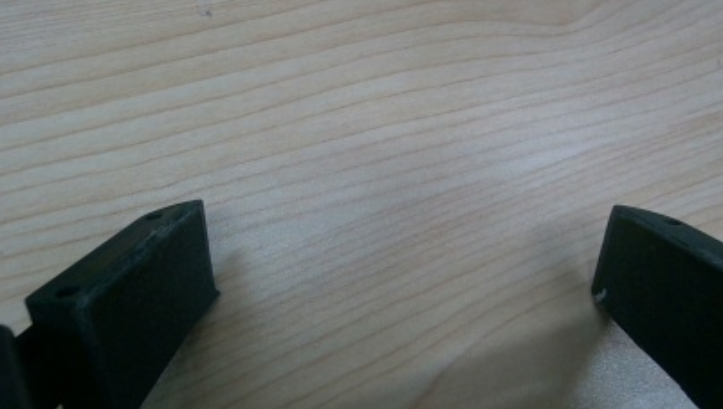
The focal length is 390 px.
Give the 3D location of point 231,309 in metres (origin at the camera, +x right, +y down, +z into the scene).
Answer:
(-0.031, 0.025, 0.094)

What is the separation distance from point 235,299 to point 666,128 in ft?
0.438

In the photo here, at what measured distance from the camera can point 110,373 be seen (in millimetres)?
56

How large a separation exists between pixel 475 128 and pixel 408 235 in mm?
40

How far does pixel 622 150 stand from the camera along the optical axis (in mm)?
114

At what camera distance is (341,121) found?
11.7cm

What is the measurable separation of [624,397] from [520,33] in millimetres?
112

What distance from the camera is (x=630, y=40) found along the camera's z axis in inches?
5.19

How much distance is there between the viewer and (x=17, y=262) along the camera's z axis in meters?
0.098

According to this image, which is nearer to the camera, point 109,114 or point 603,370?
point 603,370

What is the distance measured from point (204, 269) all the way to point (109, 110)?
71mm

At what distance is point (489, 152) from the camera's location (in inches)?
4.46

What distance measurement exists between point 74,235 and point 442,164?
0.327ft

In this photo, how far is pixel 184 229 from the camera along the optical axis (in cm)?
7.3

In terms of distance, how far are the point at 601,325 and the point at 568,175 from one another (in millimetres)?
41

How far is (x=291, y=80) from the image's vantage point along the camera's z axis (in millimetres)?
123

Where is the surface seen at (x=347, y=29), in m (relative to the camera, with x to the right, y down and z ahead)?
(-0.005, -0.059, 0.133)

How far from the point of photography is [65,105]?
118 millimetres

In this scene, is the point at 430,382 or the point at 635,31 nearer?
the point at 430,382

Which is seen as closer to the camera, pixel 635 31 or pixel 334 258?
pixel 334 258

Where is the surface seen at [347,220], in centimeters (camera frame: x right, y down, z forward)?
(-0.4, 0.4, 10.4)
